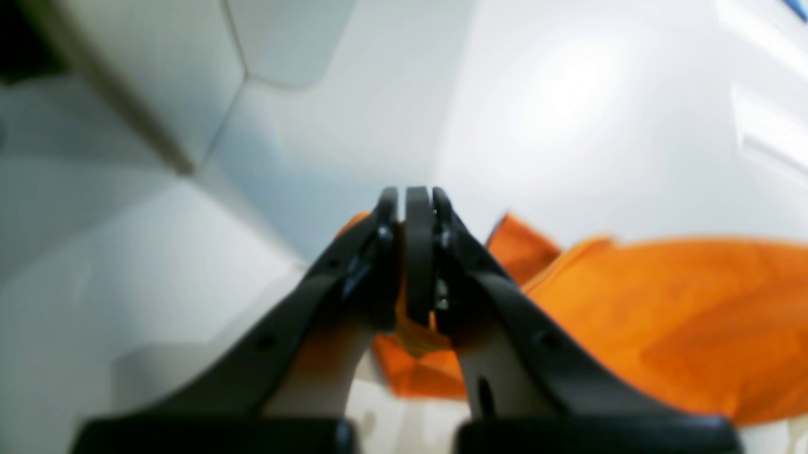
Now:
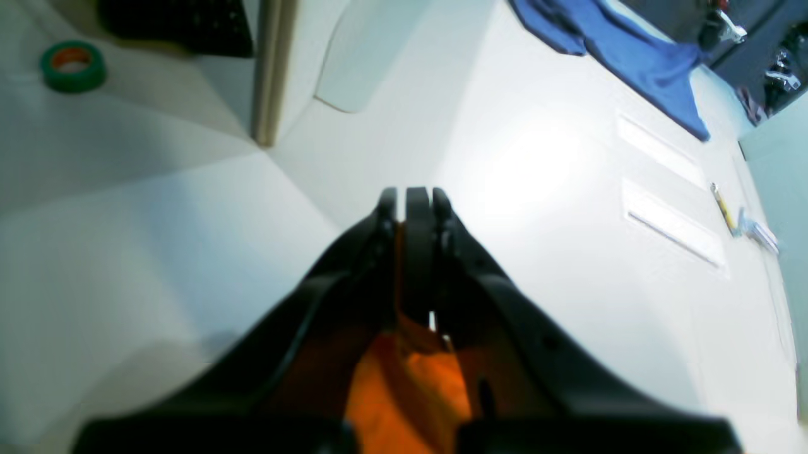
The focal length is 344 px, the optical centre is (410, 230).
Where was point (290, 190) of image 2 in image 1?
[227, 227]
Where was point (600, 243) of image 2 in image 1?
[694, 203]
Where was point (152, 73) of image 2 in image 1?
[37, 101]
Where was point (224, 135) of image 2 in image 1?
[135, 169]
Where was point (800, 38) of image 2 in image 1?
out of view
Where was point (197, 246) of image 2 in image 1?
[119, 334]
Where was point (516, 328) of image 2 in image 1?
on the gripper
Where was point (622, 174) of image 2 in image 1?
[728, 80]
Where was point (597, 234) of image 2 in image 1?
[688, 190]
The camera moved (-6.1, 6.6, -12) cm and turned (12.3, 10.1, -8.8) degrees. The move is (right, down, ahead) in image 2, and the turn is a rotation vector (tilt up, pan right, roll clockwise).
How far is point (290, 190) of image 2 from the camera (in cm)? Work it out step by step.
Same point in image 1: (227, 227)
Lens distortion: small
Corrected for the turn = (227, 227) rotated by (-12.3, -10.1, 8.8) degrees = (134, 269)
Shift in x = 134 − 290 = -156 px
Pixels from centre = 134 − 410 = -276 px
Depth = (focal length × move right − pixels from centre × move ahead) ÷ shift = (344 × (-6.1) − (-276) × (-12)) ÷ (-156) = (-2098.4 − 3312) ÷ (-156) = -5410.4 ÷ (-156) = 34.7 cm
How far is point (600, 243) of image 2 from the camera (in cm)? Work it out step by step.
Same point in image 1: (694, 203)
Lens distortion: small
Corrected for the turn = (694, 203) rotated by (-12.3, -10.1, 8.8) degrees = (604, 311)
Shift in y = 311 − 243 = 68 px
Pixels from centre = 311 − 230 = 81 px
Depth = (focal length × move down − pixels from centre × move ahead) ÷ shift = (344 × 6.6 − 81 × (-12)) ÷ 68 = (2270.4 − (-972)) ÷ 68 = 3242.4 ÷ 68 = 47.7 cm
